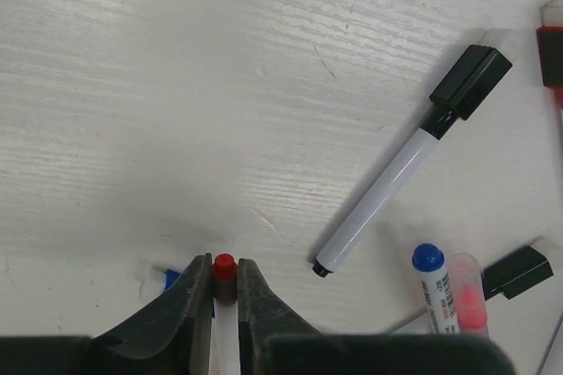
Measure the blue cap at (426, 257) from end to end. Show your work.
Physical span ≈ 1.1 cm
Edges: (412, 257), (443, 257)
Apparent span = 443 - 412 = 31 px
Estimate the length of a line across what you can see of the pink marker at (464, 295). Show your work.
Physical span ≈ 1.2 cm
Edges: (454, 297), (483, 293)
Apparent span = sqrt((483 - 454)^2 + (297 - 293)^2) = 29 px
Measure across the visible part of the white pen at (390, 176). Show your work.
Physical span ≈ 10.3 cm
Edges: (314, 270), (495, 49)
Apparent span = sqrt((495 - 314)^2 + (270 - 49)^2) = 286 px
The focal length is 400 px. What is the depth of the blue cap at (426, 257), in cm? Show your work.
Depth = focal length * physical span / apparent span = 400 * 1.1 / 31 = 14.2 cm
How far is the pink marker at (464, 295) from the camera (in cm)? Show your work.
Depth = focal length * physical span / apparent span = 400 * 1.2 / 29 = 16.6 cm
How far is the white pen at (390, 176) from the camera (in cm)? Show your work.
Depth = focal length * physical span / apparent span = 400 * 10.3 / 286 = 14.4 cm
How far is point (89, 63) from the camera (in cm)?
12.9
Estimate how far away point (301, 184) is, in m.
0.157
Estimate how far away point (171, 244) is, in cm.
16.2
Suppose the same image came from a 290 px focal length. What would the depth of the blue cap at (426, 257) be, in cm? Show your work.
Depth = focal length * physical span / apparent span = 290 * 1.1 / 31 = 10.3 cm
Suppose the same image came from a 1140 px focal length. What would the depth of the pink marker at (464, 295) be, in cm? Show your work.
Depth = focal length * physical span / apparent span = 1140 * 1.2 / 29 = 47.2 cm
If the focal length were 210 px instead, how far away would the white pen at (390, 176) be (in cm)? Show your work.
Depth = focal length * physical span / apparent span = 210 * 10.3 / 286 = 7.6 cm
